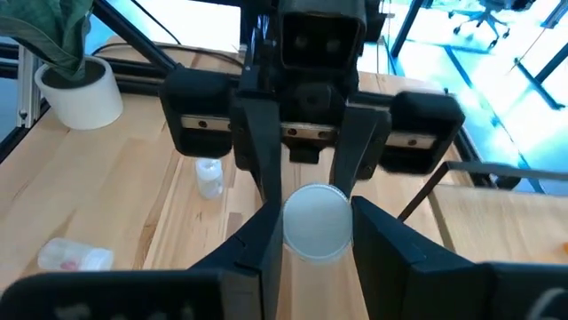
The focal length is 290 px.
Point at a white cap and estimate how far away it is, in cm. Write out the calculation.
Location: (316, 209)
Edges: (317, 184), (317, 262)
Size in pixels = 262 - 184 = 78 px
Real size ≈ 2.6 cm
Depth = focal length * real size / size in pixels = 290 * 2.6 / 78 = 9.7 cm
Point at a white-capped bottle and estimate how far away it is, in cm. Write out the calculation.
Location: (208, 165)
Edges: (197, 179), (222, 177)
Size in pixels = sqrt((222 - 197)^2 + (179 - 177)^2) = 25 px
Real size ≈ 3.2 cm
Depth = focal length * real size / size in pixels = 290 * 3.2 / 25 = 37.1 cm
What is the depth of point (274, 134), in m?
0.163
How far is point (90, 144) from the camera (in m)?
0.436
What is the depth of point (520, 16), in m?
3.084
